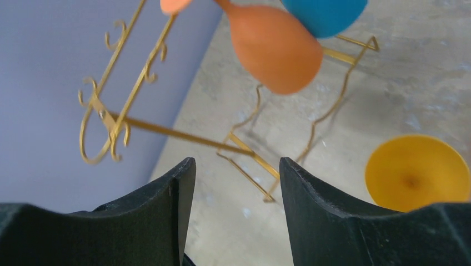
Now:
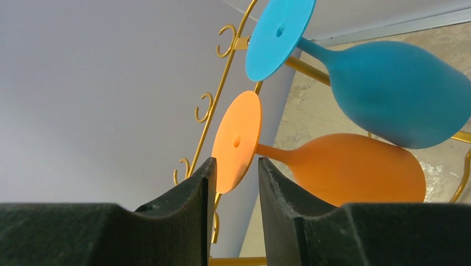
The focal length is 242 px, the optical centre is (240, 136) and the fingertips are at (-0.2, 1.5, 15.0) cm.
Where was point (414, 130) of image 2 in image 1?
[324, 16]
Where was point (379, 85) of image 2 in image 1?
out of view
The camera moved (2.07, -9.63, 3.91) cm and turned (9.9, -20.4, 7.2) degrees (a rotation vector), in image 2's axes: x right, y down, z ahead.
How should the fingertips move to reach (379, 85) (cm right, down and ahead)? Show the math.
Same point in image 1: out of view, so can't triangulate
Estimated depth ≈ 17.0 cm
Right of the camera ≈ 9.9 cm
Down from the camera ≈ -3.7 cm
From the fingertips = (right, down, depth) - fingertips = (9.9, -3.7, 17.0) - (-0.2, 1.5, 15.0) = (10.1, -5.2, 2.0) cm
Between the fingers? no
